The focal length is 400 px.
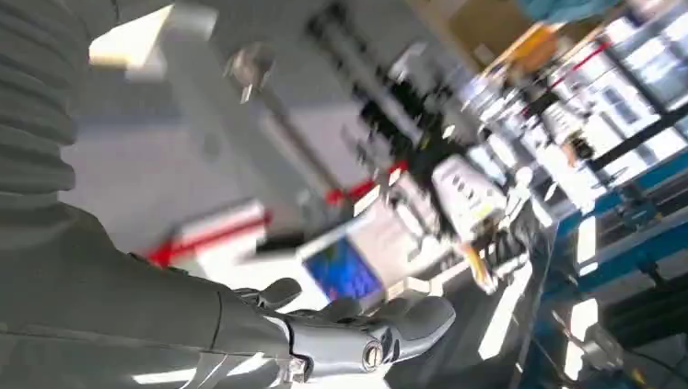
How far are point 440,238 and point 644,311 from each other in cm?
215.4

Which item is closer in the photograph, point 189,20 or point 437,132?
point 189,20

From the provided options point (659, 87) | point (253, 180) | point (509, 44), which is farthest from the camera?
point (659, 87)

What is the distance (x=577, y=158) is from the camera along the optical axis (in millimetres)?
3740

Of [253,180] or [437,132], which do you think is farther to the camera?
[437,132]

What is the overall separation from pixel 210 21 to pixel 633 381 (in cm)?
241.8

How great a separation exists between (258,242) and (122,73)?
91.2cm

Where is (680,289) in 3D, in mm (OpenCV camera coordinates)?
(2538, 717, 2950)

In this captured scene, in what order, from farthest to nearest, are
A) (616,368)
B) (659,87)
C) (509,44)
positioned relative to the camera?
(659,87) → (509,44) → (616,368)

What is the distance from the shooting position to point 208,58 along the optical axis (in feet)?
5.11

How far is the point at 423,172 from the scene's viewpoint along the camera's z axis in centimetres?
207.1

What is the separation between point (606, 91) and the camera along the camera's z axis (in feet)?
15.81

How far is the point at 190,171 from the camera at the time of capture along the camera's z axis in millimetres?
2607

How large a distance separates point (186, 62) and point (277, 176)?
537mm

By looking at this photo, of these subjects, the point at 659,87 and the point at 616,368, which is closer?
the point at 616,368

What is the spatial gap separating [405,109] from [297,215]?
3.527 feet

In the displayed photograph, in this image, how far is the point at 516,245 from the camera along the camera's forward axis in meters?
1.99

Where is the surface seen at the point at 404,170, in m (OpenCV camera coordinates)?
(0.327, -0.128, 2.158)

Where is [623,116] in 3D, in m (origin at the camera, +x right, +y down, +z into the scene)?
(3.350, -0.940, 4.762)

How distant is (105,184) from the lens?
2149 millimetres

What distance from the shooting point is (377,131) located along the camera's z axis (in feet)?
7.23

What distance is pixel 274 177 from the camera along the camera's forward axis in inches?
55.62

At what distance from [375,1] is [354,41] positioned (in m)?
0.39
